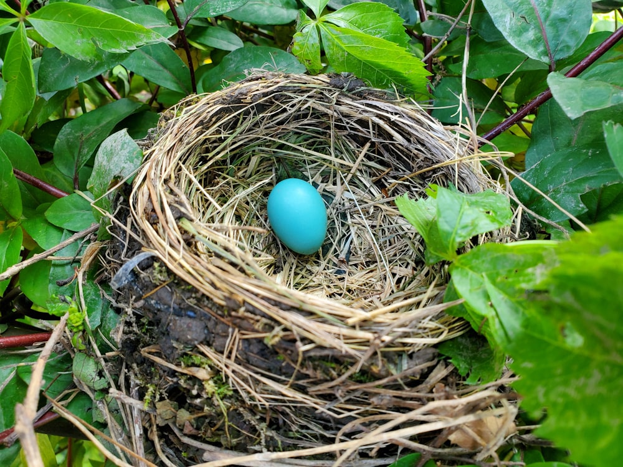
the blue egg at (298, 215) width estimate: 0.023 m
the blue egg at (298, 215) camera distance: 0.234 m
